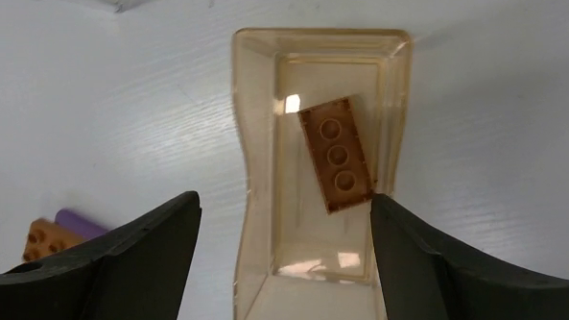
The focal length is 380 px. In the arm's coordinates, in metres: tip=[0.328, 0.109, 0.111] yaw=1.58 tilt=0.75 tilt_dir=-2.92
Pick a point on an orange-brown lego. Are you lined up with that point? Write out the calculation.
Orange-brown lego: at (338, 155)
Spot straight below the gripper: (316, 165)
Offset right in the picture ~ 0.013 m
Offset up in the picture ~ 0.008 m
Picture right, in the arm's axes = (cos(yaw), sin(yaw)) = (cos(1.58), sin(1.58)) = (-0.009, 1.000)
Picture up, in the arm's axes = (-sin(yaw), cos(yaw)) = (-1.000, -0.009)
Move = offset right * picture right + offset up * picture up = 0.013 * (-0.009, 1.000) + 0.008 * (-1.000, -0.009) = (-0.008, 0.013) m
Goal = tip + move = (0.328, 0.109) + (-0.008, 0.013) = (0.320, 0.122) m
Distance to move = sqrt((-0.008)**2 + 0.013**2) = 0.015 m
Lined up (within 0.02 m)? 0.015 < 0.02, so yes
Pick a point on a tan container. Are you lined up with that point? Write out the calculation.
Tan container: at (309, 310)
Spot straight below the gripper: (316, 165)
Offset right in the picture ~ 0.000 m
Offset up in the picture ~ -0.081 m
Picture right, in the arm's axes = (cos(yaw), sin(yaw)) = (cos(1.58), sin(1.58)) = (-0.009, 1.000)
Picture up, in the arm's axes = (-sin(yaw), cos(yaw)) = (-1.000, -0.009)
Move = offset right * picture right + offset up * picture up = 0.000 * (-0.009, 1.000) + (-0.081) * (-1.000, -0.009) = (0.081, 0.001) m
Goal = tip + move = (0.328, 0.109) + (0.081, 0.001) = (0.409, 0.110) m
Distance to move = sqrt(0.081**2 + 0.001**2) = 0.081 m
Lined up (within 0.02 m)? 0.081 >= 0.02, so no
